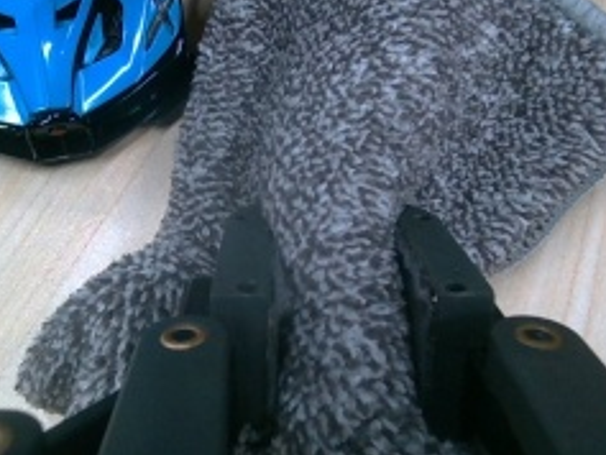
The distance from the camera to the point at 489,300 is 74 mm.
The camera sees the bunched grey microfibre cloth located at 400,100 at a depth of 95 mm.
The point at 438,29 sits 99 mm from the camera.
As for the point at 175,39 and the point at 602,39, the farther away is the point at 175,39.
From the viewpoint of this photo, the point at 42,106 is 118 mm away.
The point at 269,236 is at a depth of 90 mm.
